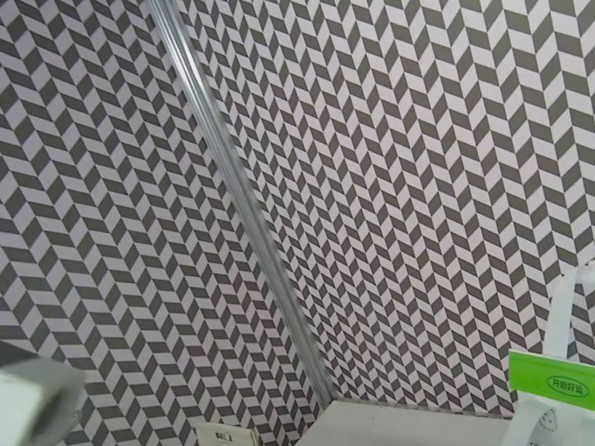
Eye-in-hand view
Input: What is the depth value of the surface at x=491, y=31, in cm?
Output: 50 centimetres
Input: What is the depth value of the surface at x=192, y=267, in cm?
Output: 84 centimetres
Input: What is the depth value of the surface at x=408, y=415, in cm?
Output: 78 centimetres
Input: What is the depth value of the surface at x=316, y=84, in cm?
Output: 70 centimetres
